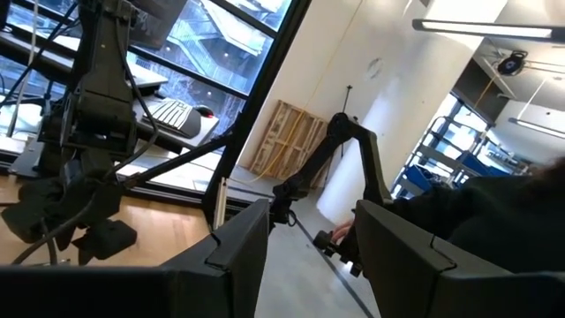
- sensor-to-point column 394, row 154 distance: 3.42 metres
- point column 532, row 68 depth from viewpoint: 4.15 metres
- distance from camera to point column 374, row 246: 0.09 metres
- point column 531, row 148 depth: 4.35 metres
- depth to point column 36, row 170: 0.59 metres
- viewer distance to point column 234, row 47: 3.41 metres
- point column 449, row 273 distance from viewpoint: 0.06 metres
- d(point column 234, row 47, point column 36, row 170): 3.14 metres
